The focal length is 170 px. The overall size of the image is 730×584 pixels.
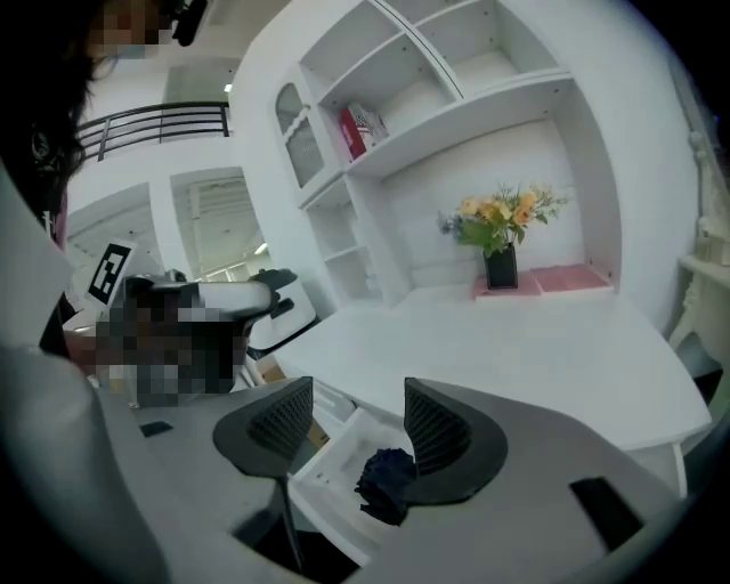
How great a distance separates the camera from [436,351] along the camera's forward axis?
0.333 m

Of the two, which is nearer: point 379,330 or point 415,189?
point 379,330

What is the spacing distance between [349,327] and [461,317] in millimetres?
357

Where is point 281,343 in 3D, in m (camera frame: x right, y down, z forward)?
(-0.489, 0.303, 0.936)

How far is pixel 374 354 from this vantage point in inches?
15.80

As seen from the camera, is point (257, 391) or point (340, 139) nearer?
point (257, 391)

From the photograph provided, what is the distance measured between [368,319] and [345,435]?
38.5cm

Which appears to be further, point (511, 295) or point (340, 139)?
point (340, 139)

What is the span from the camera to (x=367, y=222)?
1.878 ft

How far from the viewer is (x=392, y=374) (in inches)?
12.48

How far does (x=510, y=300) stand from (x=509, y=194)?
0.362 metres

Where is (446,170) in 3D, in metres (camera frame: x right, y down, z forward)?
(0.298, -0.443, 0.515)

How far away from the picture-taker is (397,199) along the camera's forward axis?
673mm

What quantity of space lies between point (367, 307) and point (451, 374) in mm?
488

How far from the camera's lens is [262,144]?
1.014m

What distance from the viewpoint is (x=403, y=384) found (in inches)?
11.15

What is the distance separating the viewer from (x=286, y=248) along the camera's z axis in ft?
4.436
